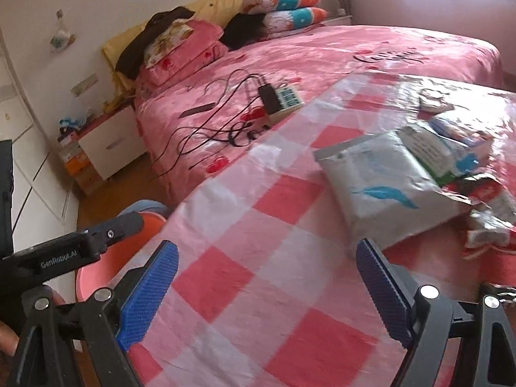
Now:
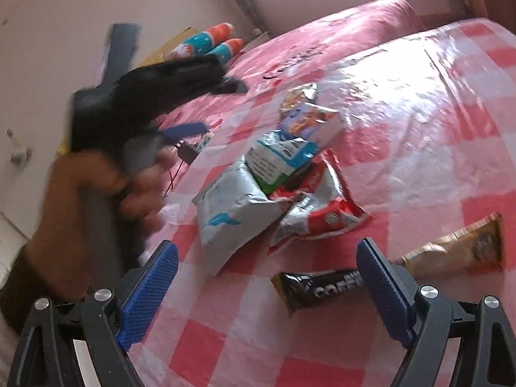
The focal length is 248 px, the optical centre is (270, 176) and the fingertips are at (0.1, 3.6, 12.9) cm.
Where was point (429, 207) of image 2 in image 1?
out of view
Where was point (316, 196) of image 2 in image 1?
[494, 211]
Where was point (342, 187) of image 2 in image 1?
out of view
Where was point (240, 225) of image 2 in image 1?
[417, 210]
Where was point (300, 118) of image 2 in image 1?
[457, 124]
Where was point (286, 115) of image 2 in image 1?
[426, 110]
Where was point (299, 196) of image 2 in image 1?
[479, 204]
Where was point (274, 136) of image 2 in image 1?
[432, 129]
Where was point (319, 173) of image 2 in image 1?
[494, 189]
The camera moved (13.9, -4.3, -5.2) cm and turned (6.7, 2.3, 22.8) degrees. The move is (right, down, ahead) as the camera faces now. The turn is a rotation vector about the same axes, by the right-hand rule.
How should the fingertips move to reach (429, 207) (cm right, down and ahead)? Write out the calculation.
In image 1: out of view, so can't triangulate
Depth ≈ 15.0 cm
Right of the camera ≈ 11.4 cm
Down from the camera ≈ 2.2 cm
Offset = (right, down, depth) - fingertips = (11.4, 2.2, 15.0) - (0.1, 3.6, 12.9) = (11.3, -1.4, 2.1) cm
Between the fingers? no
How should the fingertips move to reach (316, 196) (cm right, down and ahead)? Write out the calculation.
In image 1: (494, 211)
Lens distortion: too large to triangulate
Depth ≈ 19.5 cm
Right of the camera = (x - centre x) · depth / focal length = (316 - 270) · 19.5 / 248 = 3.6 cm
Down from the camera = (y - centre y) · depth / focal length = (196 - 176) · 19.5 / 248 = 1.6 cm
Offset = (right, down, depth) - fingertips = (3.6, 1.6, 19.5) - (0.1, 3.6, 12.9) = (3.5, -2.0, 6.6) cm
Between the fingers? no
